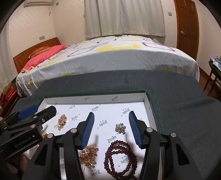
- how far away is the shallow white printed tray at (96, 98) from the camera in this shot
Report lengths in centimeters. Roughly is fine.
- ~21 cm
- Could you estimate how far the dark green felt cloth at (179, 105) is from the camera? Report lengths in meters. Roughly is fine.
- ~0.18 m
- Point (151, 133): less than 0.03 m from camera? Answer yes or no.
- No
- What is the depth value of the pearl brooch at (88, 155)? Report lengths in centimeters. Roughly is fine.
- ~12 cm
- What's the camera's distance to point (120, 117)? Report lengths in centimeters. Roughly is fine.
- ~18 cm
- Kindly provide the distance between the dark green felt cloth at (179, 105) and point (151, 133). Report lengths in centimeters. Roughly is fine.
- ~18 cm
